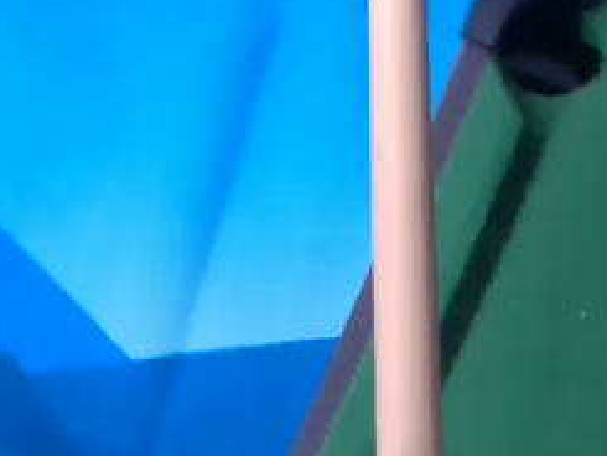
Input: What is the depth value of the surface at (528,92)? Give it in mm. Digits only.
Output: 364
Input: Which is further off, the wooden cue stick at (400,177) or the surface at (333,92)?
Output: surface at (333,92)
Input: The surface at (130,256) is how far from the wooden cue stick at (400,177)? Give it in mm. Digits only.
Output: 286
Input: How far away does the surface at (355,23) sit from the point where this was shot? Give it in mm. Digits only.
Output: 424
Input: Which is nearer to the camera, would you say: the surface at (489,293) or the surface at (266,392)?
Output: surface at (489,293)
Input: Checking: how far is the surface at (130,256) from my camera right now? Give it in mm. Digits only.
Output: 448
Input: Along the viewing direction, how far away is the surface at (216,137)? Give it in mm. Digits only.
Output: 438
